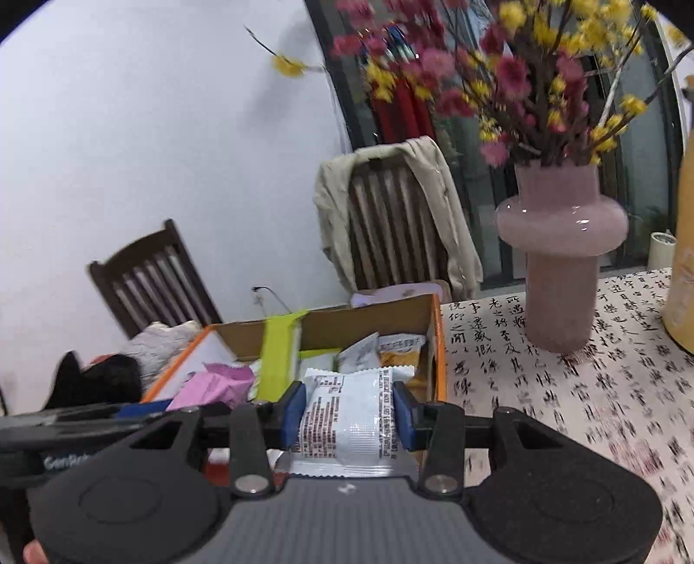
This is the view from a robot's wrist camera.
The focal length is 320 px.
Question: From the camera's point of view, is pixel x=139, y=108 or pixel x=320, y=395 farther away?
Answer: Pixel x=139, y=108

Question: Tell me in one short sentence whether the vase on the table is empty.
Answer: No, the vase is holding flowers.

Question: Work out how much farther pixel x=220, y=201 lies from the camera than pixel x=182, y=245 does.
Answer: 30.1 centimetres

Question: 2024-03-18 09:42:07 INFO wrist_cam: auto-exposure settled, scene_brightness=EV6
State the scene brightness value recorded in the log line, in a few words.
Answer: Scene brightness is EV6

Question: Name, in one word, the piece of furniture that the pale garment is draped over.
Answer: Chair

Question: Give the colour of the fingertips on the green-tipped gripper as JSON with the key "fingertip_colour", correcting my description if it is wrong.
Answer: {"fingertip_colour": "blue"}

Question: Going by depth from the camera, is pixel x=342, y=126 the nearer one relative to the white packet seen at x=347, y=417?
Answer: No

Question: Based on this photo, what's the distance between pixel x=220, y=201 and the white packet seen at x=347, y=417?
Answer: 145.0 centimetres

